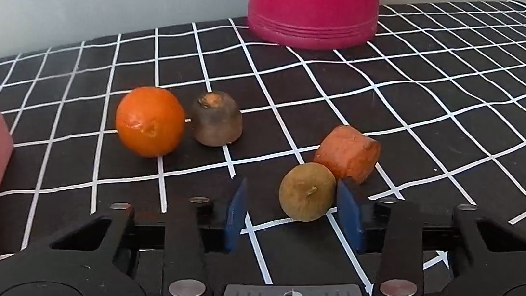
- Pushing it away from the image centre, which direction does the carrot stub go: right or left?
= right
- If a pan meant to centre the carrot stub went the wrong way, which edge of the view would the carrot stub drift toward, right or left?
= right
